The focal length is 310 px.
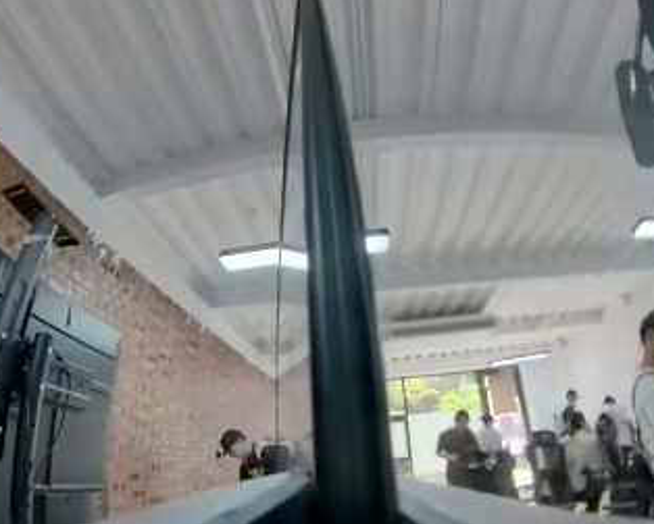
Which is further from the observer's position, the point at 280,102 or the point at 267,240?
the point at 267,240

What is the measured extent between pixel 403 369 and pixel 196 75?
365.7 centimetres

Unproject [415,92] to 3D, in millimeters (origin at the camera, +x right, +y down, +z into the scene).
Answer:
(443, -861, 1520)

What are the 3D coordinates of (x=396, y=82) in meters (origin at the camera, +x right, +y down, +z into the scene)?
(0.339, -0.882, 1.467)

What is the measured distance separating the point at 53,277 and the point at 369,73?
1845 millimetres

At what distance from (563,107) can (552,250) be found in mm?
1674

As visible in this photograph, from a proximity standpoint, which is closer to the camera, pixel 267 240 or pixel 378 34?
pixel 378 34

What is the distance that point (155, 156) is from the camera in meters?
1.608

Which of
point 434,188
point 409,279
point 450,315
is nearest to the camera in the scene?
point 434,188

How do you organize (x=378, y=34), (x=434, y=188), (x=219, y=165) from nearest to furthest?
(x=378, y=34) → (x=219, y=165) → (x=434, y=188)

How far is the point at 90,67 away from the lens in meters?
1.128

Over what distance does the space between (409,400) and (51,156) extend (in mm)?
4067

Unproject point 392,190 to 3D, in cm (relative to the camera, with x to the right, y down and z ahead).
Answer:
(42.9, -47.7, 207.5)

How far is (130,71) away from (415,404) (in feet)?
13.231

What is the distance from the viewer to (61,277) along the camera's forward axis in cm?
134.7

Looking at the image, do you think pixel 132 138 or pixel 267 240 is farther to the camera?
pixel 267 240

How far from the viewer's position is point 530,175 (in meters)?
2.032

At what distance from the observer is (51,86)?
3.671 ft

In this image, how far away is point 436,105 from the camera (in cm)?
158.9

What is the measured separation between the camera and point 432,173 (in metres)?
1.981

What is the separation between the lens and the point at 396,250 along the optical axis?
2609 mm

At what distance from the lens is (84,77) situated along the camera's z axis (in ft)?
3.783

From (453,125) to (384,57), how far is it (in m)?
0.574
